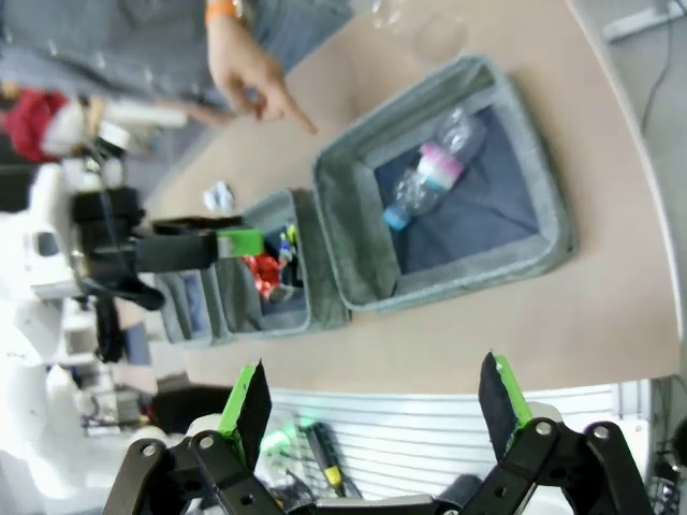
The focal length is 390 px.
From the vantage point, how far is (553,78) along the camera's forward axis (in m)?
0.363

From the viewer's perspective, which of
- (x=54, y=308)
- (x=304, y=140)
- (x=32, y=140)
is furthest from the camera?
(x=32, y=140)

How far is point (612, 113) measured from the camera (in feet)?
1.053

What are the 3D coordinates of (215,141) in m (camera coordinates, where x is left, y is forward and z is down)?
(0.310, 0.901, -0.311)

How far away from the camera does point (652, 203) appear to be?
0.303 meters

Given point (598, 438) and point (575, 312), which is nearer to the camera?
point (598, 438)

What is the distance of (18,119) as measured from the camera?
253.1cm

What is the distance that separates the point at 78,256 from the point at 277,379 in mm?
551

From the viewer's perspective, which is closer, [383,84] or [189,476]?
[189,476]

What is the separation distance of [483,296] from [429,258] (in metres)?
0.086

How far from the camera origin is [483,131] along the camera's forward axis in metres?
0.419

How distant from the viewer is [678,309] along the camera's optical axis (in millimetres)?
289

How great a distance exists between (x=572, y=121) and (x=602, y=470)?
394 mm

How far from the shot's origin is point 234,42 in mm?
413

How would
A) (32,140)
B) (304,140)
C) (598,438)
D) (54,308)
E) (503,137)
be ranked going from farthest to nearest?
(32,140) > (304,140) > (503,137) > (54,308) > (598,438)

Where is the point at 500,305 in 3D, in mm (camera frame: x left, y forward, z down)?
(-188, 438, 44)

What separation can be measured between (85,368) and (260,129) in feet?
20.042

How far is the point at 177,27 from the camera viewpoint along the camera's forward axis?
557 mm

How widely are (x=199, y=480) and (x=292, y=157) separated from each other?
0.651 metres

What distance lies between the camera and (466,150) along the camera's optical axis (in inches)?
16.51

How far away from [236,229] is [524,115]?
0.951ft

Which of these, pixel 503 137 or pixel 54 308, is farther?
pixel 503 137

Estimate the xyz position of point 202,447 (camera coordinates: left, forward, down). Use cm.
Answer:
(4.0, 10.1, 5.2)
